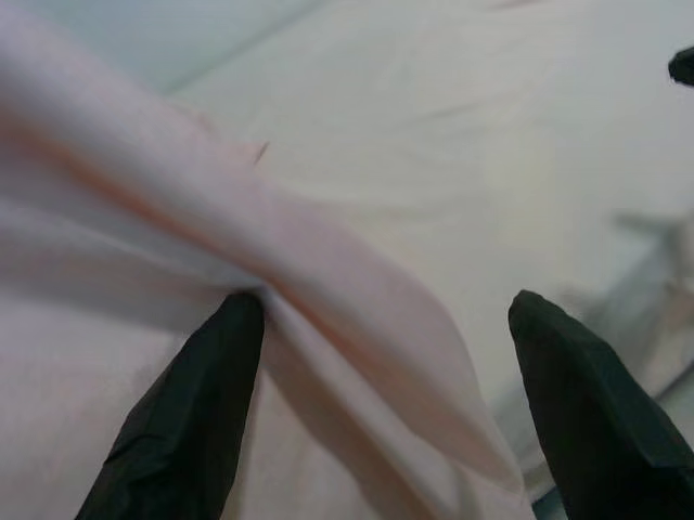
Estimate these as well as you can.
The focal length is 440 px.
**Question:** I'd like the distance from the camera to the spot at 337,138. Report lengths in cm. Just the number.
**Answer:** 52.7

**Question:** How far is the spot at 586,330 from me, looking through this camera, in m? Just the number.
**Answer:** 0.082

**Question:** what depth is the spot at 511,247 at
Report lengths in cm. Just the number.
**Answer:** 35.1

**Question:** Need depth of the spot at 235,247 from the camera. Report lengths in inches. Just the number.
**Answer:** 3.5

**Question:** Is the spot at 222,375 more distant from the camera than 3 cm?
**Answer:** Yes

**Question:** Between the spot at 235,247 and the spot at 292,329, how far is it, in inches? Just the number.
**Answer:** 0.9

